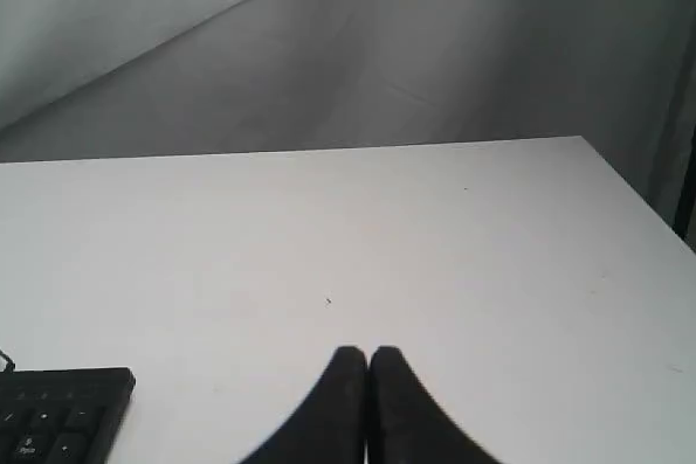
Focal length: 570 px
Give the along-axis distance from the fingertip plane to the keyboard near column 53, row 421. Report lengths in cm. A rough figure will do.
17
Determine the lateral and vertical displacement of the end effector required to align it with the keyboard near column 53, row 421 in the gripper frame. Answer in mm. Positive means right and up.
[-167, -122]
